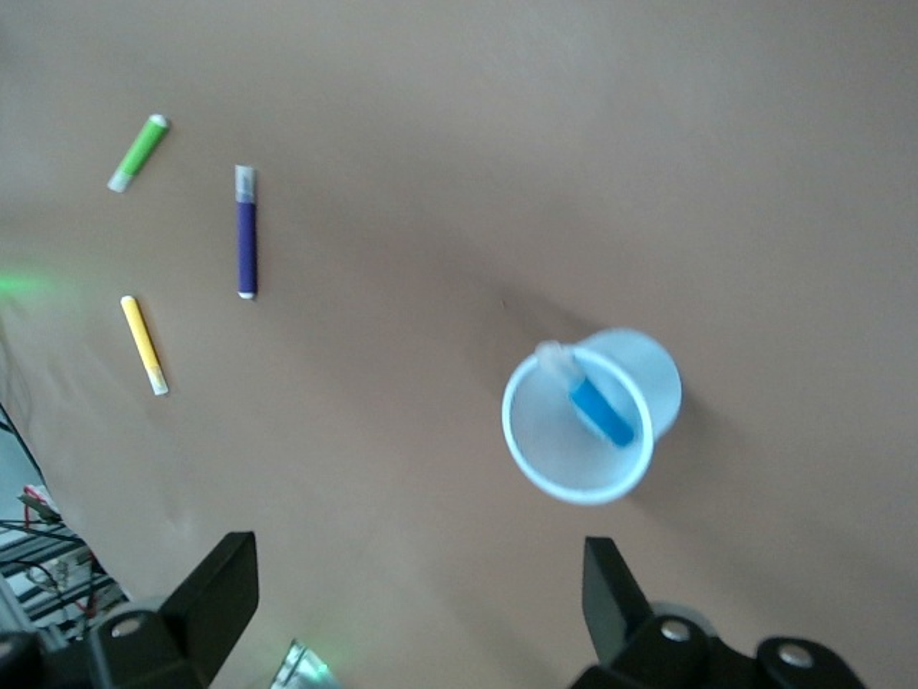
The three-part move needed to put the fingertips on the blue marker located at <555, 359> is 63 millimeters right, 36 millimeters up and 145 millimeters forward.
